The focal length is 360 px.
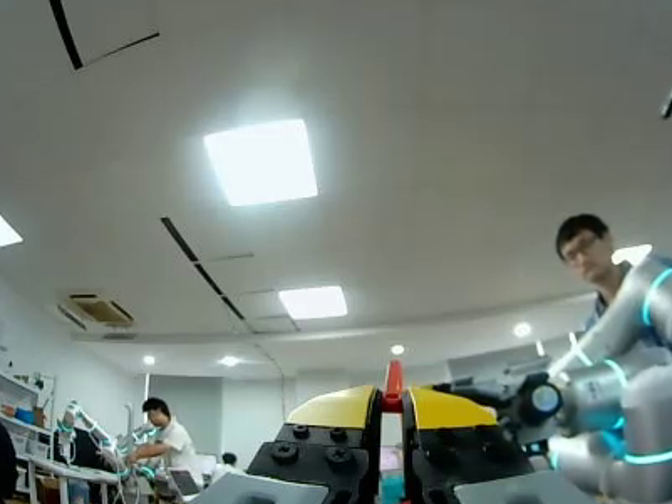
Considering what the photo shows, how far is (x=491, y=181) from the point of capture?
2214 millimetres

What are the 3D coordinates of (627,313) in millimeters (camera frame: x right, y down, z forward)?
(549, 130, 504)

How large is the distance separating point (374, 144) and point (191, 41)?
1157 mm

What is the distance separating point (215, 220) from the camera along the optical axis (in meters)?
2.421

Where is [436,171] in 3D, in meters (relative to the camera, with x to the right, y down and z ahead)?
(0.625, -0.508, 2.131)

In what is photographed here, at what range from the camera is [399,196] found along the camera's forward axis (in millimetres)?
2315

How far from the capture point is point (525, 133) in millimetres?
1851

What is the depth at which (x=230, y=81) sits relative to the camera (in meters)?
1.559

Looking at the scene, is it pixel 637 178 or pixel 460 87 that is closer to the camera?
pixel 460 87

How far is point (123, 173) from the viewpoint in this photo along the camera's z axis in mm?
1976

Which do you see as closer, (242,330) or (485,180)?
(485,180)

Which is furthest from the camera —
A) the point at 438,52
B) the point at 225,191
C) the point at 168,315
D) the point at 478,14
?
the point at 168,315

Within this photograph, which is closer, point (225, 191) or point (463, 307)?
point (225, 191)

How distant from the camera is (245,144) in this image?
1860 mm

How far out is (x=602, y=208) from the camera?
8.199 ft

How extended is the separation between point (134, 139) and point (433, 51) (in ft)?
5.613

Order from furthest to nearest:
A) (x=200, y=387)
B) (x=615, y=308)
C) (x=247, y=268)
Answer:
1. (x=200, y=387)
2. (x=247, y=268)
3. (x=615, y=308)

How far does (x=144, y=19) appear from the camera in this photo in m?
1.208

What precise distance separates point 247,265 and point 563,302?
388.9 centimetres

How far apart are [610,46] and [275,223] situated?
7.986ft

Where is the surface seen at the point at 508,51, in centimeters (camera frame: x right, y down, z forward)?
(81.9, -100.4, 139.9)

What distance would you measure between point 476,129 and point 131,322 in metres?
4.169

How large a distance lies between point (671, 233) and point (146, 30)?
536.8 centimetres
